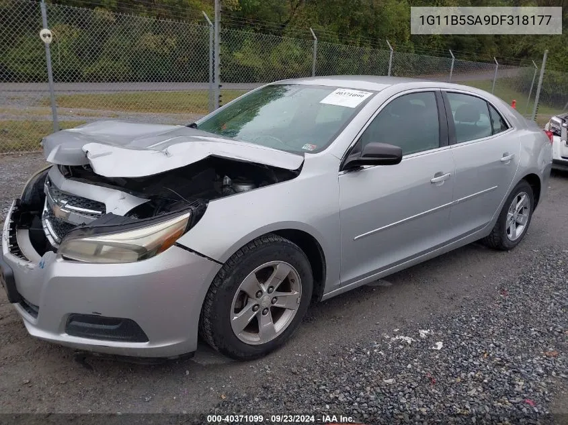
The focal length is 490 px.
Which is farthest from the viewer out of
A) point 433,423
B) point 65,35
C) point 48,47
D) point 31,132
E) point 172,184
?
point 65,35

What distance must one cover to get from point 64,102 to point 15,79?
1.24 m

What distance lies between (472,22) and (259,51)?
23.8m

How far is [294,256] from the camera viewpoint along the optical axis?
284 centimetres

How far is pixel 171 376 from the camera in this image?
8.87 ft

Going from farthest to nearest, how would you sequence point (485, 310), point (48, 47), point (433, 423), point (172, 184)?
point (48, 47)
point (485, 310)
point (172, 184)
point (433, 423)

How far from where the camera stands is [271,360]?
9.52ft

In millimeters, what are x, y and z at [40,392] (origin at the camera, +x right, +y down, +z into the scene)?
(-1260, 933, 2523)

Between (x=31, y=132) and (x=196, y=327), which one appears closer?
(x=196, y=327)

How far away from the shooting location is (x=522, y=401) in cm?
261

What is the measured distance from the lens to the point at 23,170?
6.82 metres

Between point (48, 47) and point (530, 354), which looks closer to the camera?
point (530, 354)

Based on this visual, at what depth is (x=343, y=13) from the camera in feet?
78.9

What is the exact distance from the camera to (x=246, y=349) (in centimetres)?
278

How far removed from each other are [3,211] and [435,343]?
4.44 meters

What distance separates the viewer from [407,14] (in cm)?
2695

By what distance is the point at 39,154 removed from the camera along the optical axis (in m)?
7.81

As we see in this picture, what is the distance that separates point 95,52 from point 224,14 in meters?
12.9

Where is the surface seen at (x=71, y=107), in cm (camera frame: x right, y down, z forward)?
(-522, -257, 1196)

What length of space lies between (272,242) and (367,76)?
2.01 meters

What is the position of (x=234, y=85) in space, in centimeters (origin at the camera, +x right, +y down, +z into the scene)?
(-118, -305, 1169)

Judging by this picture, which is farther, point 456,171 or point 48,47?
point 48,47

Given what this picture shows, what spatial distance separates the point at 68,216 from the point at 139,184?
0.43 metres
